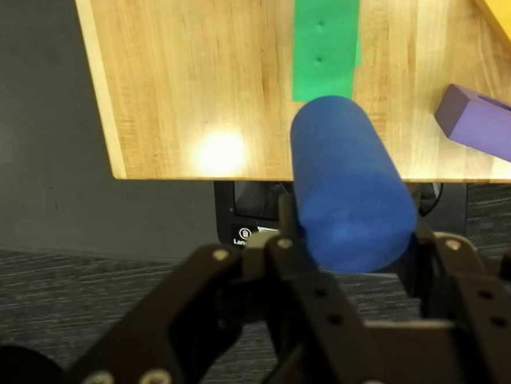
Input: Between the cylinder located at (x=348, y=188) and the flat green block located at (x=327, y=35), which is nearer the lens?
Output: the cylinder
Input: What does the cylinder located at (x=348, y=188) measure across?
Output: 3.9 centimetres
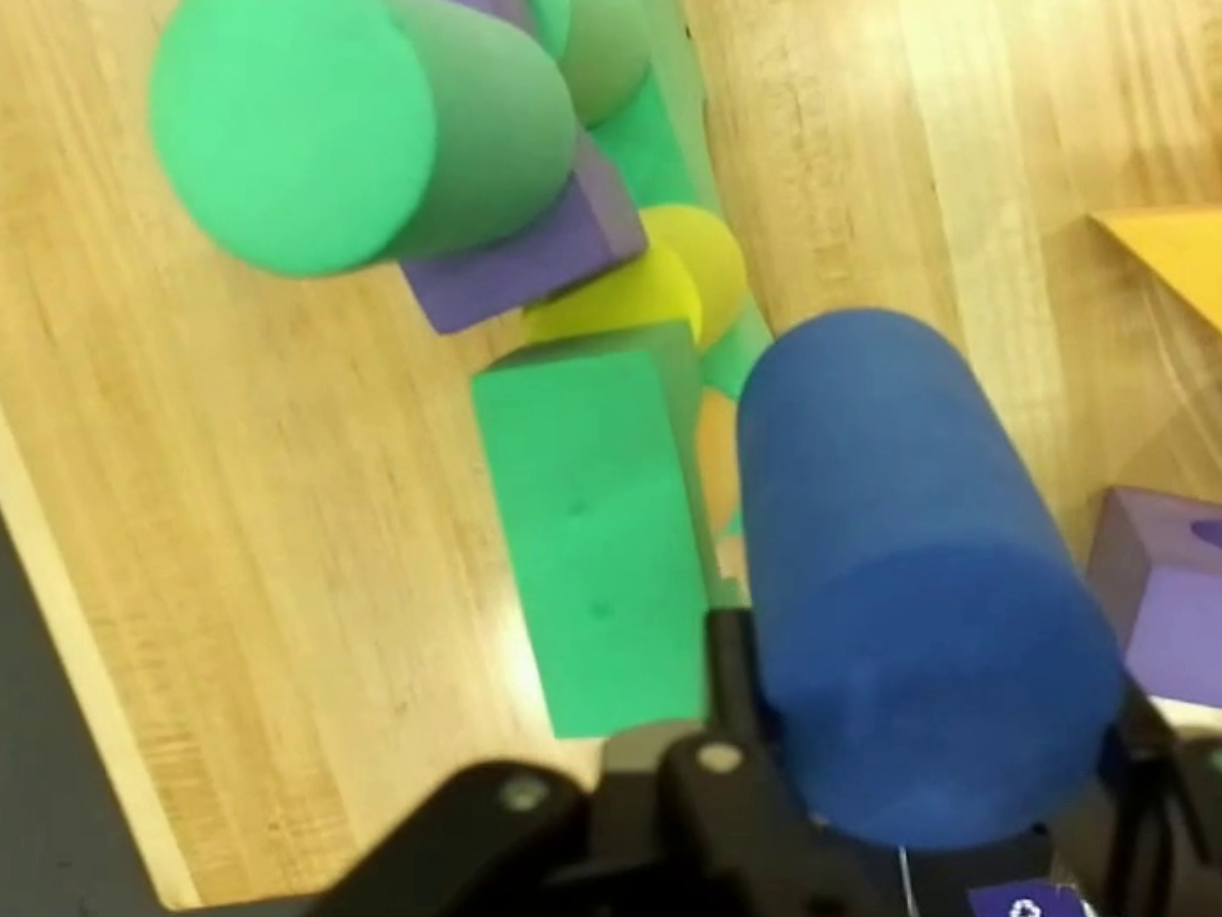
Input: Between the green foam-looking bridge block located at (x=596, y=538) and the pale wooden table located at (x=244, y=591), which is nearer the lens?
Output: the green foam-looking bridge block
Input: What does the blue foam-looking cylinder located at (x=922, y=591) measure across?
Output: 3.6 centimetres
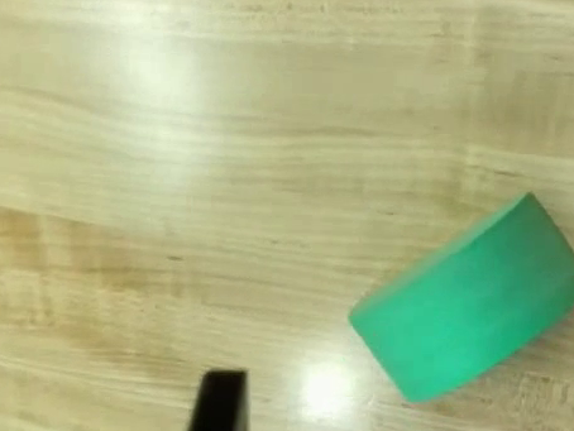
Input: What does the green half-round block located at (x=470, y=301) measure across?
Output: 4.0 centimetres
